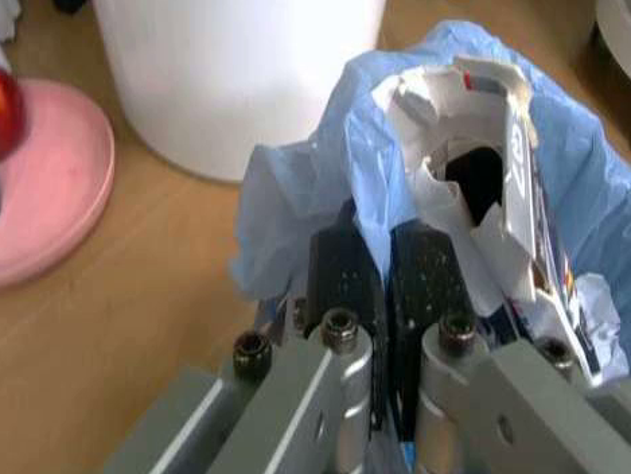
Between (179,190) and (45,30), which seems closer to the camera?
(179,190)

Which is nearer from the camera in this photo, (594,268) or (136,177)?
(594,268)

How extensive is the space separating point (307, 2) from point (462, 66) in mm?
256

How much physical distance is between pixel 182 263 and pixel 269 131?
0.449 ft

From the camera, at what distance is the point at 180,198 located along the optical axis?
0.497 meters

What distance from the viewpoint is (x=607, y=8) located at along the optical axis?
651 millimetres

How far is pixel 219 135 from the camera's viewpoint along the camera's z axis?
1.457 ft

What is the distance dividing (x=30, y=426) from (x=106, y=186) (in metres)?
0.181

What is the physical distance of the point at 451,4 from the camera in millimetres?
757

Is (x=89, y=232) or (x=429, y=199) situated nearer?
(x=429, y=199)

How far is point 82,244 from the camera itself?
457mm

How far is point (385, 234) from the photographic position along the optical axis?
0.116m

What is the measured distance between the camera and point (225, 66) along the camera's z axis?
39.0 centimetres

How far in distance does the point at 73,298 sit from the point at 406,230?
404 mm

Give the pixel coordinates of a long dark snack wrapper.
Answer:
(549, 240)

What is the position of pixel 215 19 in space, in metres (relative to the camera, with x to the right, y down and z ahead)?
(-0.082, -0.135, 0.361)

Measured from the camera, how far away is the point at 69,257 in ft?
1.470

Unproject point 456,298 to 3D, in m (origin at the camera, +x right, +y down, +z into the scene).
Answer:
(0.034, 0.011, 0.103)
